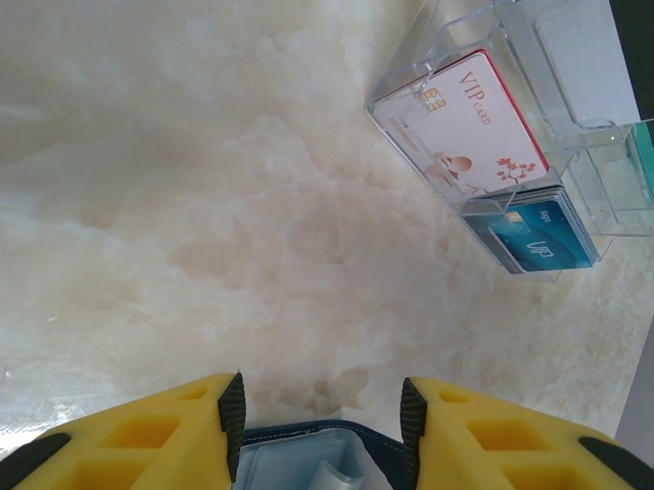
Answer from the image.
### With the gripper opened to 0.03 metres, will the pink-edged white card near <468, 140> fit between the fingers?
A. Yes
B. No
B.

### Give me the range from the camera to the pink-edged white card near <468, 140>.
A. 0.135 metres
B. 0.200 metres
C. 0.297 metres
B.

